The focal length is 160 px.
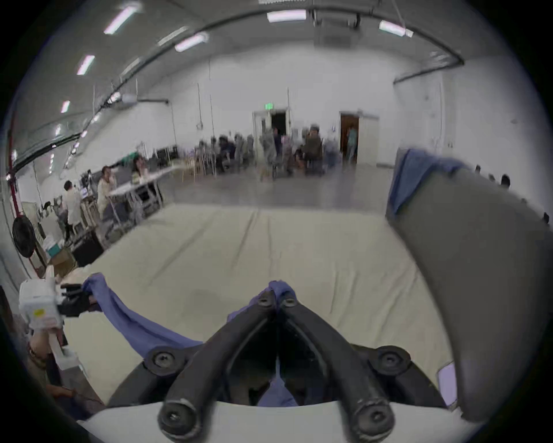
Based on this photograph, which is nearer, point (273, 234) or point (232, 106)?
point (273, 234)

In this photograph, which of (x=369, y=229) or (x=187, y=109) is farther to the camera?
(x=187, y=109)

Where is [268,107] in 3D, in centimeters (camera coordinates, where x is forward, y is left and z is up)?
(555.8, 32.6, 458.7)

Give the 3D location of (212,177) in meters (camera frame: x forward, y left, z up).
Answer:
(4.549, 1.904, 1.327)

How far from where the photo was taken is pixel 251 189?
3.268 m

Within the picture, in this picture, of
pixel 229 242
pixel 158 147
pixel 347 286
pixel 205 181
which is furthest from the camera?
pixel 158 147

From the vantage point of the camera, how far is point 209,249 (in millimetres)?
803

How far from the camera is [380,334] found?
0.375 meters

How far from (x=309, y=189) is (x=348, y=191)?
79.7 cm

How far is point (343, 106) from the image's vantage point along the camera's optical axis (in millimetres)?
4998

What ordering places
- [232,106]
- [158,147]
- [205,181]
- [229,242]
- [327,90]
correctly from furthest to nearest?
[158,147] → [232,106] → [327,90] → [205,181] → [229,242]

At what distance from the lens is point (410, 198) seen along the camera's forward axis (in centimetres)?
66.8

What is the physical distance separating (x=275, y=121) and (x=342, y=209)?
529.7 centimetres

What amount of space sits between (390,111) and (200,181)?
751.9cm

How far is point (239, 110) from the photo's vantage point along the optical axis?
575.9 centimetres

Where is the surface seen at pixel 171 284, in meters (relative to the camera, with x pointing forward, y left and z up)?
(0.589, 0.460, -0.276)

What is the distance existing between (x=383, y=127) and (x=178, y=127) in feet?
30.931

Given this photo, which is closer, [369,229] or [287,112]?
[369,229]

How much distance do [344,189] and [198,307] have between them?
3.287 meters

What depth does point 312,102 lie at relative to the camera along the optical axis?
5.177m

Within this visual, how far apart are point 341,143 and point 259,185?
4.456m

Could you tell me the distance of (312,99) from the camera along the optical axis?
5.101 metres

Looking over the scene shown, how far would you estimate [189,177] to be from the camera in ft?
15.415
